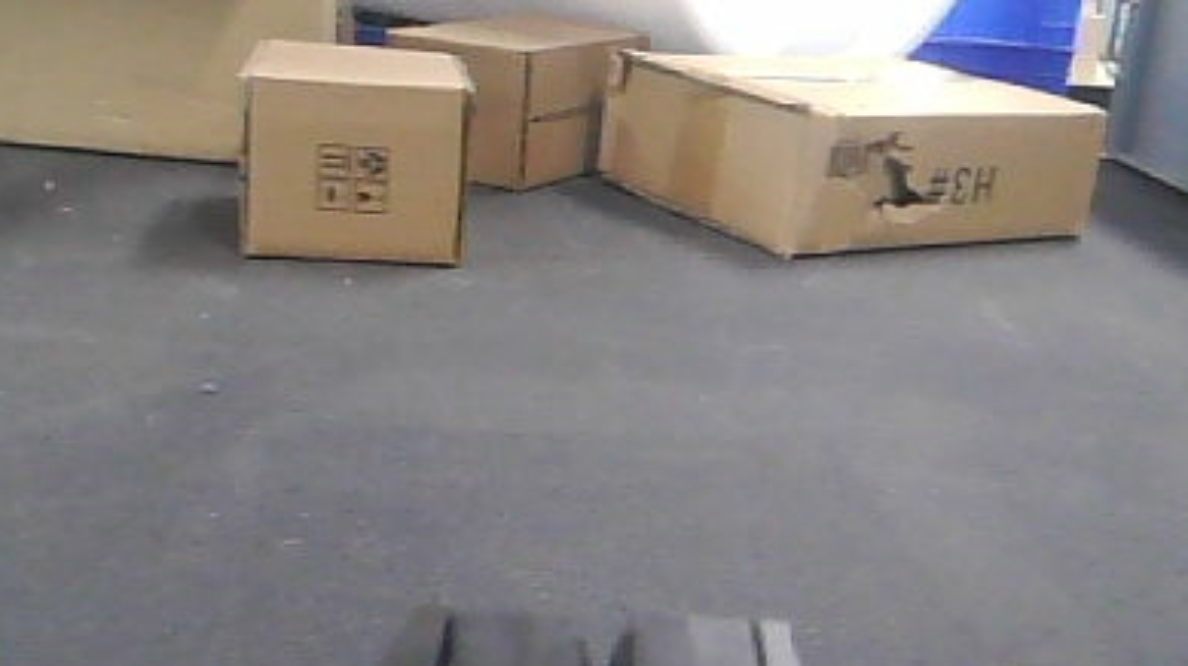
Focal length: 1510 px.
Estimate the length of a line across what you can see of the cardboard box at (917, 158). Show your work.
Actual size: about 31.8 cm
Endpoints: (602, 151), (1097, 163)
Apparent size = sqrt((1097 - 602)^2 + (163 - 151)^2) = 495 px
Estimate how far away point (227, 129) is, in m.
0.978
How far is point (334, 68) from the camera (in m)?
0.799
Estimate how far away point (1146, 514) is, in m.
0.561
